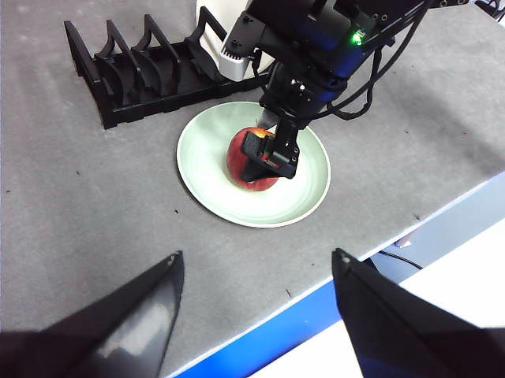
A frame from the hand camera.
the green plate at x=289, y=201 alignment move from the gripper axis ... Right by 4 centimeters, then down by 10 centimeters.
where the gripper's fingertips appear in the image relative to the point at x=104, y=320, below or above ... Above.
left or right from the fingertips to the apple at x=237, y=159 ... Left.
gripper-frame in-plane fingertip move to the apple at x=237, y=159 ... Left by 2 centimeters, then down by 4 centimeters.
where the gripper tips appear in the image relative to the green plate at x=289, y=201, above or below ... Below.
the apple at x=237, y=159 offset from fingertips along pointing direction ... 29 centimeters.
